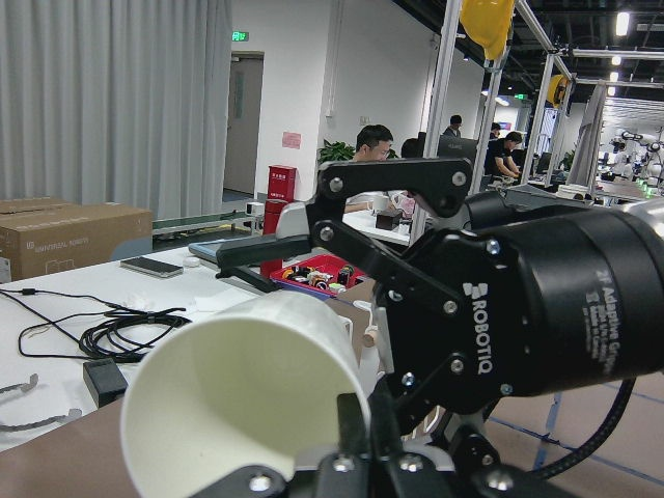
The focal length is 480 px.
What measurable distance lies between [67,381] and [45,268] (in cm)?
218.5

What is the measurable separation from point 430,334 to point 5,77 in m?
3.778

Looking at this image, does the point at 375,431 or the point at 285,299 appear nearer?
the point at 375,431

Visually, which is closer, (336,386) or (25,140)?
(336,386)

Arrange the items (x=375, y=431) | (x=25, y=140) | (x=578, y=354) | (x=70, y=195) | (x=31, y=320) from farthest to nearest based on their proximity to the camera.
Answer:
1. (x=70, y=195)
2. (x=25, y=140)
3. (x=31, y=320)
4. (x=578, y=354)
5. (x=375, y=431)

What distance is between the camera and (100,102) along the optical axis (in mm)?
3633

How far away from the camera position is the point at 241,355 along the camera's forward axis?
219 millimetres

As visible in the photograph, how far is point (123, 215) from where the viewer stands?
3068 mm

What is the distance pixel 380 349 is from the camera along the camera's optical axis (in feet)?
0.681

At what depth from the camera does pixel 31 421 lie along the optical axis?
26.17 inches

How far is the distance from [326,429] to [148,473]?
7.8cm

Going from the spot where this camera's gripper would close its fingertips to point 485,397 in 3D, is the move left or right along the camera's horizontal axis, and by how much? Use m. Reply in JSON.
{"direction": "right", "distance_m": 0.051}

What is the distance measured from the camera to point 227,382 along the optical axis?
0.214 metres

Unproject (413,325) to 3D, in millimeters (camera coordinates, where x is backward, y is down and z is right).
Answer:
(-198, 30, 32)

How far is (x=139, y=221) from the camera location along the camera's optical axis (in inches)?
125.48

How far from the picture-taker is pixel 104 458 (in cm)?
50.9

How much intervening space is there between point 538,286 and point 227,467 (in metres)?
0.141

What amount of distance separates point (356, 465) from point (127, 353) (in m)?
0.841

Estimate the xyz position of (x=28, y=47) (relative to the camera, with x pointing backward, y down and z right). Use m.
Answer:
(-3.163, -1.349, -2.023)

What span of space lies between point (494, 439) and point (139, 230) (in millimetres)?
3007

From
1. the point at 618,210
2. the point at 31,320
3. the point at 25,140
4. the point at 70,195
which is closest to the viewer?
the point at 618,210

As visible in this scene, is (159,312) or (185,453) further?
(159,312)

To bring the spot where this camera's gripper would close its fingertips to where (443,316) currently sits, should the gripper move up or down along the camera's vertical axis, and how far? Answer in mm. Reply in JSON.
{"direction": "up", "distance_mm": 31}

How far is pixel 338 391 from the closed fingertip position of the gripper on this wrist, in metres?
0.055

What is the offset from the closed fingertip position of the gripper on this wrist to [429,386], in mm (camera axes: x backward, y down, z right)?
(-37, -2, 26)

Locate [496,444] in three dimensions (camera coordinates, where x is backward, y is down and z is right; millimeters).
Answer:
(-616, 248, 207)

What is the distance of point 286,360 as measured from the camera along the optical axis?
223 mm
